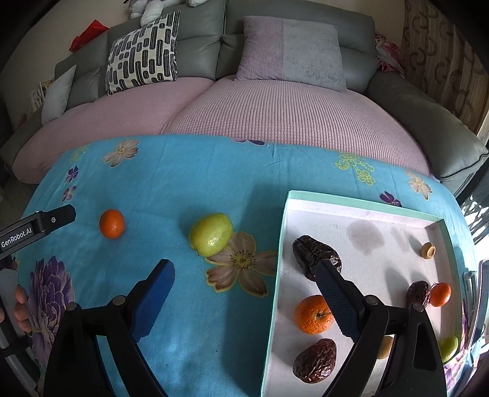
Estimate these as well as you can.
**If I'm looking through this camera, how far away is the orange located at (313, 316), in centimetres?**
12.8

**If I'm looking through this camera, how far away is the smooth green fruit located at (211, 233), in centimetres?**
17.9

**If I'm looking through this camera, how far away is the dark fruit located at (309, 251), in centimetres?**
16.8

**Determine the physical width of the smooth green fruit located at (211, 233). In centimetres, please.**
4.8

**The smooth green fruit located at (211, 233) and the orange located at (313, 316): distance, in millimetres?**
121

